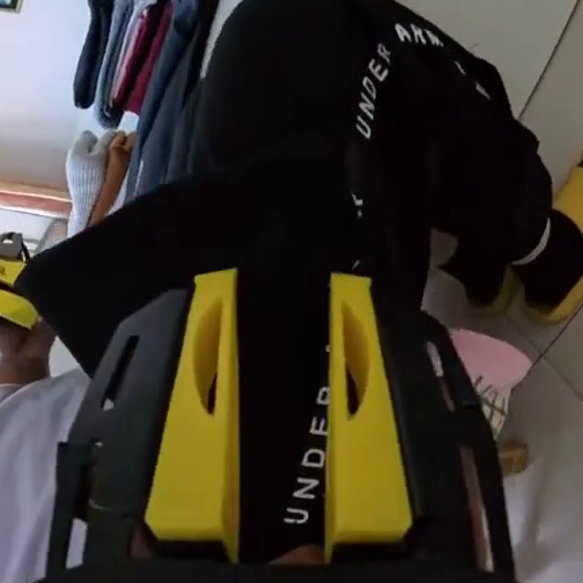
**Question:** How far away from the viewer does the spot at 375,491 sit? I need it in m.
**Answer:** 0.062 m

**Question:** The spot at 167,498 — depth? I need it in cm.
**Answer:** 6.0 cm

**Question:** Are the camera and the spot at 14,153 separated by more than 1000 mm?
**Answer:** Yes

